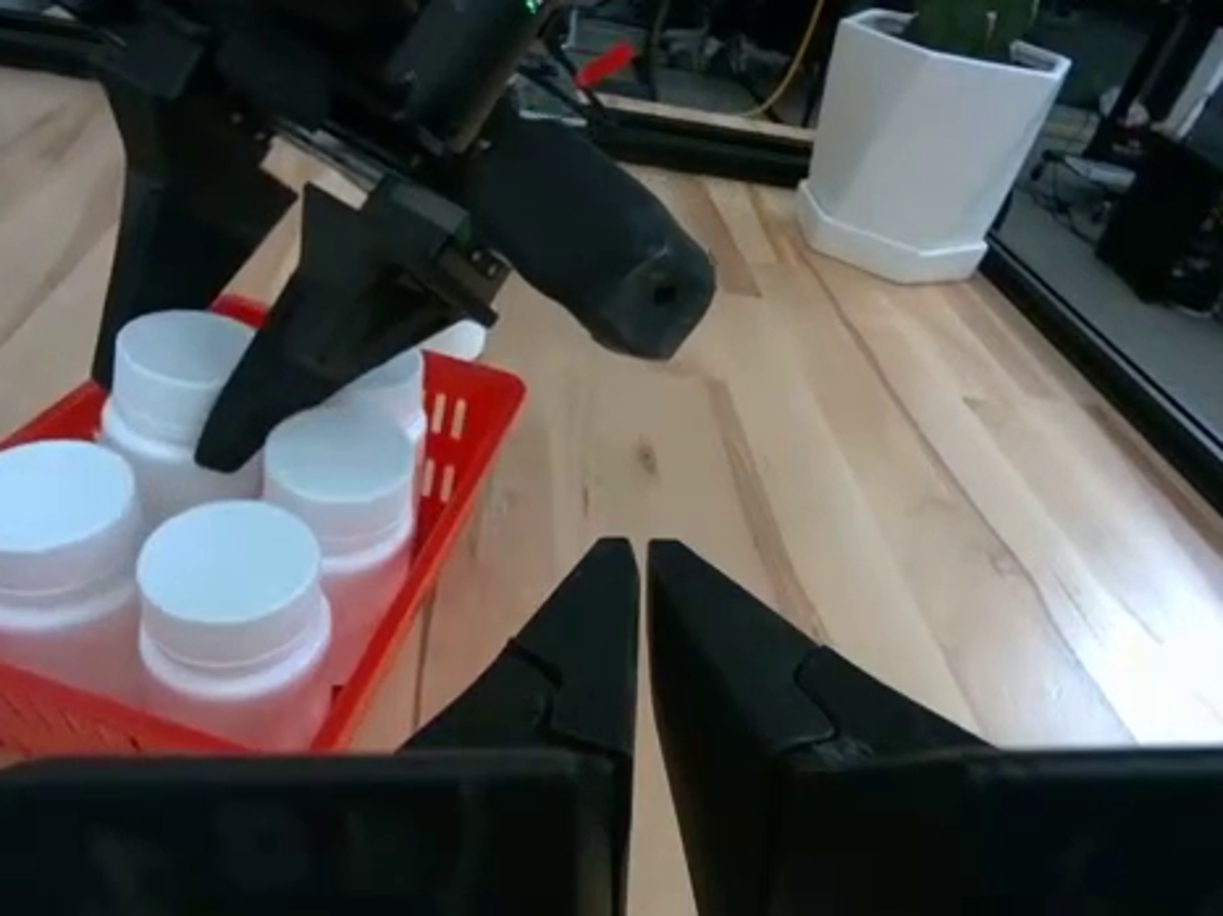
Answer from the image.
To reach the white bottle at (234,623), the white pot at (935,116) would have to move horizontally in the image, toward the left.
the depth move for the white pot at (935,116) to reach the white bottle, relative to the camera, is closer
The way the white bottle must go, vertically in the frame, to land at the white pot at (935,116) is up.
